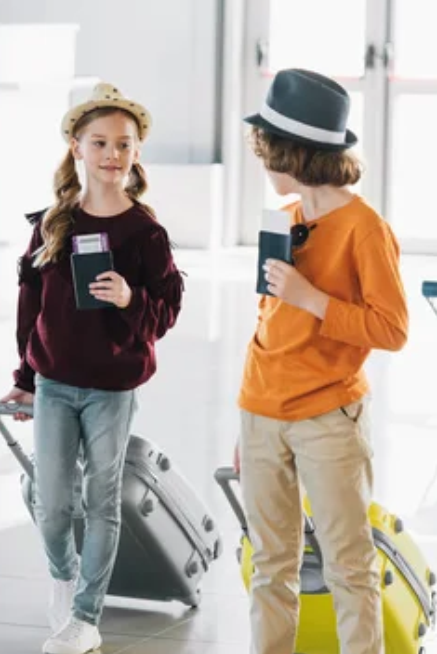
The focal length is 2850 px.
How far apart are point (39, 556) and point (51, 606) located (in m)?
1.42

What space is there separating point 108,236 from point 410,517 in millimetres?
2963

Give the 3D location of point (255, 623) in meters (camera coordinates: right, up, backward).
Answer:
(0.07, -0.59, -5.71)

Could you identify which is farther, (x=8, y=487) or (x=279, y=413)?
(x=8, y=487)

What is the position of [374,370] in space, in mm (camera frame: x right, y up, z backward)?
(794, -222, -14471)

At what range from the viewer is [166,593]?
7.24 metres

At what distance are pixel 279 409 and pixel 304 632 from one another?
3.33 ft

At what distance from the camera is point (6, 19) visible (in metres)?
25.9

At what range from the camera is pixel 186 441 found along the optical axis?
11080 millimetres

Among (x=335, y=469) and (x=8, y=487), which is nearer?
(x=335, y=469)

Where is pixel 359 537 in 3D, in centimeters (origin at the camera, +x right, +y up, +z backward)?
(27, -41, -551)

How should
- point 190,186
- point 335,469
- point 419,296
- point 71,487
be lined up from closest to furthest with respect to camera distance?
point 335,469
point 71,487
point 419,296
point 190,186

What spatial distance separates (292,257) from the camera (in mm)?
5519

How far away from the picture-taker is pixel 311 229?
555 centimetres

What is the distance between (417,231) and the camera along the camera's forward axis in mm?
25619

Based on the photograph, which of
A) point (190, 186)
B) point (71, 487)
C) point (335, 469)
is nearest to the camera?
point (335, 469)

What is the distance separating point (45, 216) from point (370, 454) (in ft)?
4.03

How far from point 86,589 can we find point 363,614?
1.19m

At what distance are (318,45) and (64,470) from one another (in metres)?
19.4

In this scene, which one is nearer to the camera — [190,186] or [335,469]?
[335,469]

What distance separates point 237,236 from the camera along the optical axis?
25.5m

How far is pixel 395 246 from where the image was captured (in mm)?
5546

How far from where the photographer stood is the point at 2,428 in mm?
7005
